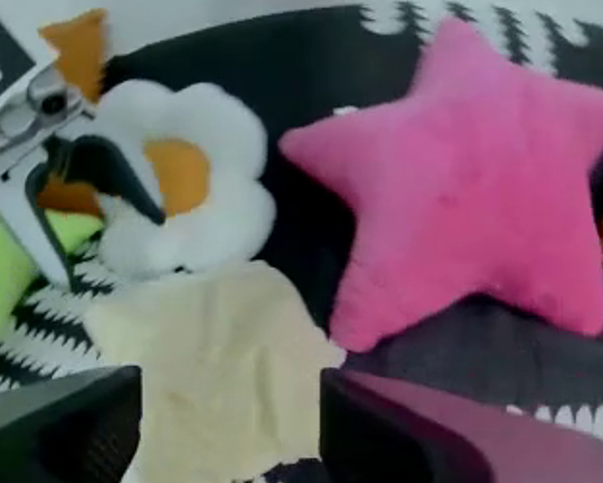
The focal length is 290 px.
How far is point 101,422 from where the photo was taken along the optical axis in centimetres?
6.1

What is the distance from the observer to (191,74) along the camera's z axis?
34.4 centimetres

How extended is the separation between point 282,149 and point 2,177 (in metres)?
0.273

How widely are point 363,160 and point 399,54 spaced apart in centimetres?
17.8

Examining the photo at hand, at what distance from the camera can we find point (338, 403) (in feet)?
0.287

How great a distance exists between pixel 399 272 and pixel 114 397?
203mm

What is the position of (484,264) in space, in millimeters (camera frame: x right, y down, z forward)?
(140, 18, 216)

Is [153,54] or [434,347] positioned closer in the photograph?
[434,347]

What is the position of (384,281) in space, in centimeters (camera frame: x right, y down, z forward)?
(6.4, 3.1, 23.0)

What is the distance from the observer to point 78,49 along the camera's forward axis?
352 millimetres

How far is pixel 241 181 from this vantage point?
1.058ft

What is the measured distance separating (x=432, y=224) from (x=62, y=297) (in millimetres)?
383

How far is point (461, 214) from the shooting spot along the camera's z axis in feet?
0.666

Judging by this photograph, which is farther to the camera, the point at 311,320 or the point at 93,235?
the point at 93,235

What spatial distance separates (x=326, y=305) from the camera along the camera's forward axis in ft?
0.920

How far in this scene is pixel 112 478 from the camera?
0.204 feet

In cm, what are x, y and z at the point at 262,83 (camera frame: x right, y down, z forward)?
(-4.0, -19.4, 32.8)

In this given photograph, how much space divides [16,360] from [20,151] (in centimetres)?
23.0

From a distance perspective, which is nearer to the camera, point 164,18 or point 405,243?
point 405,243

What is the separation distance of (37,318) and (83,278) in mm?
80

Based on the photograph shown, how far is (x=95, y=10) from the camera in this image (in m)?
0.374
